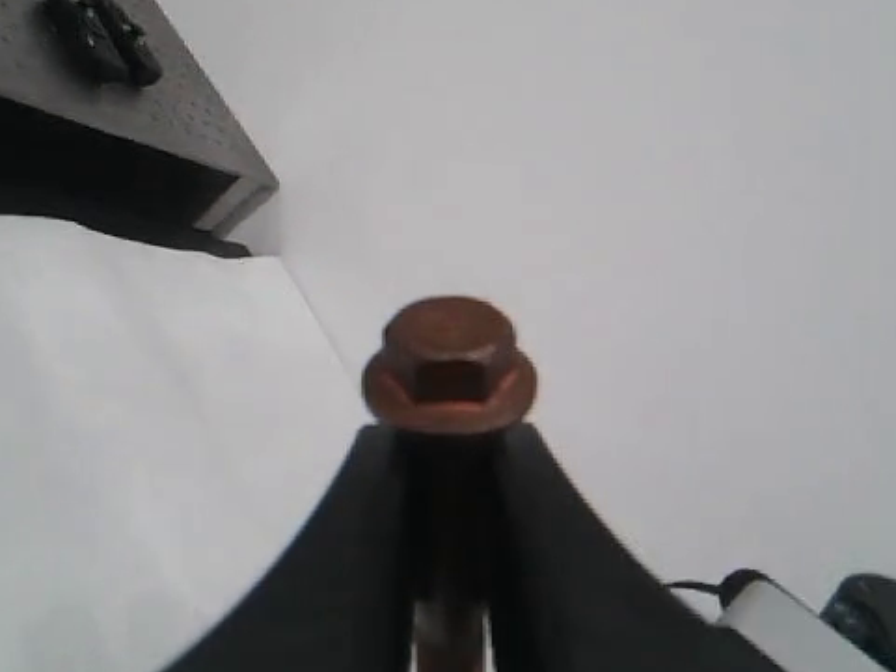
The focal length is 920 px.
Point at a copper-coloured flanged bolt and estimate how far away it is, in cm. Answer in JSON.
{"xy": [451, 373], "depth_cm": 9.9}
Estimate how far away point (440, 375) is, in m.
0.10
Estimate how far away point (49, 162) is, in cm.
67.8
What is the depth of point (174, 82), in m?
0.89
